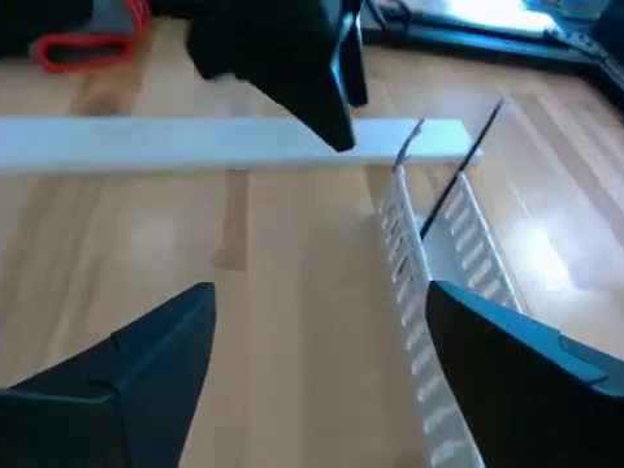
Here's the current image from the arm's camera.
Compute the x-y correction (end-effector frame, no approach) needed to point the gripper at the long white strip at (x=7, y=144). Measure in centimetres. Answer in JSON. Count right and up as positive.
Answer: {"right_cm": -20.5, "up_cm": 1.3}
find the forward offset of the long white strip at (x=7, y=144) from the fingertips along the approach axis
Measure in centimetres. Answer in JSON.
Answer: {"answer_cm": 19.1}
